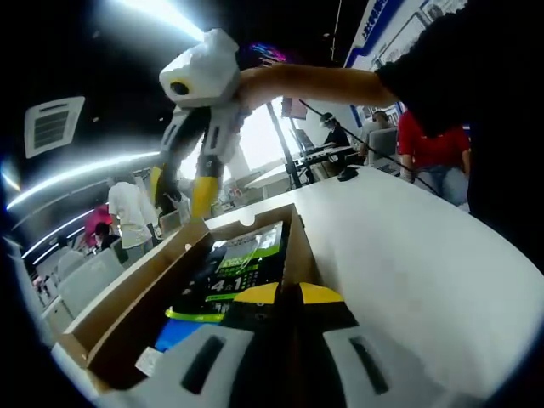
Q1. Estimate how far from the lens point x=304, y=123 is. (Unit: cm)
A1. Roughly 389.3 cm from the viewpoint.

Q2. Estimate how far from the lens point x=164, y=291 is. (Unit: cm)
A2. Roughly 15.9 cm from the viewpoint.

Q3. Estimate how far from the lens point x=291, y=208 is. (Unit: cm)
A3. Roughly 25.7 cm from the viewpoint.

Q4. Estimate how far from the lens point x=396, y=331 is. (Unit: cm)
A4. Roughly 10.9 cm from the viewpoint.

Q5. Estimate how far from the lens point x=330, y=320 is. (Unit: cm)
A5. Roughly 7.2 cm from the viewpoint.

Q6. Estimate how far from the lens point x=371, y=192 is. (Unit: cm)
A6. Roughly 45.5 cm from the viewpoint.

